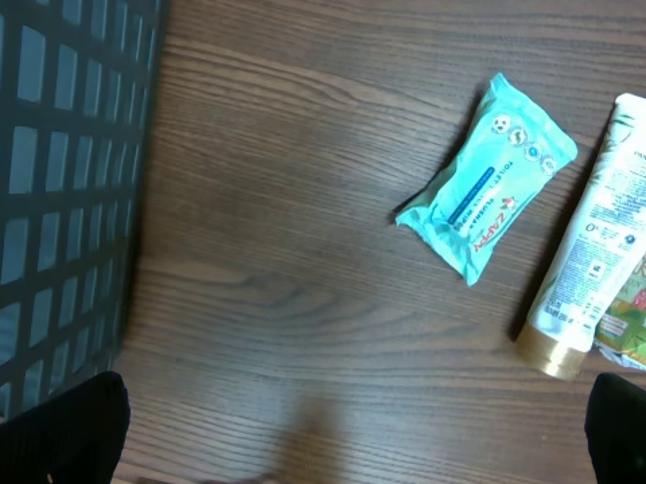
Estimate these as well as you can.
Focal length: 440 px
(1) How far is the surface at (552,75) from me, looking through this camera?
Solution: Estimated at 31.6 cm.
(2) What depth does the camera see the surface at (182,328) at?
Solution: I'd estimate 36.4 cm.
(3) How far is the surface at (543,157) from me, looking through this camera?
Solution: The camera is 29.8 cm from the surface at (543,157).
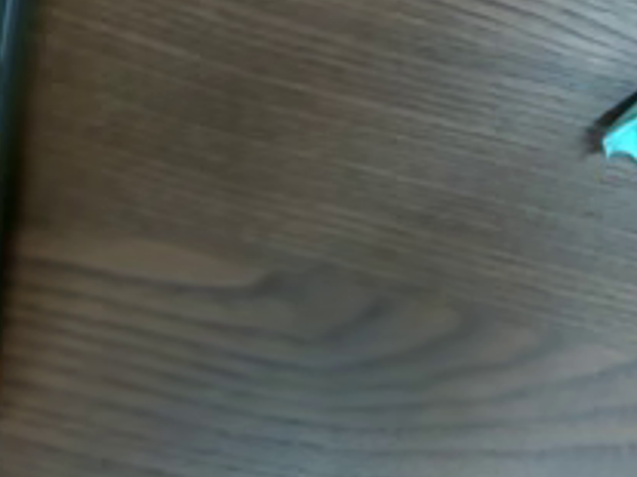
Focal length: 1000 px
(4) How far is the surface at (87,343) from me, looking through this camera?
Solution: Estimated at 37.6 cm.
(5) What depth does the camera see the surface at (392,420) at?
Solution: I'd estimate 36.2 cm.
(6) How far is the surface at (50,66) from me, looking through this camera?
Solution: The camera is 35.8 cm from the surface at (50,66).
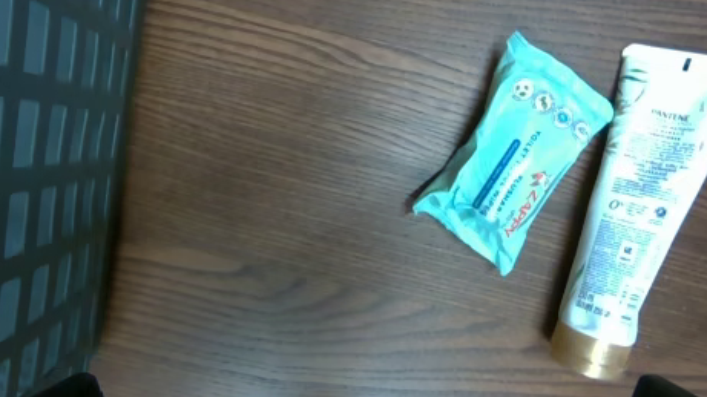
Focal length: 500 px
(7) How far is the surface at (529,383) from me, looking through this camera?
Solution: Estimated at 35.4 cm.
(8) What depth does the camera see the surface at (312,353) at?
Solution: I'd estimate 35.4 cm.
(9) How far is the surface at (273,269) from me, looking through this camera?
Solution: The camera is 34.8 cm from the surface at (273,269).
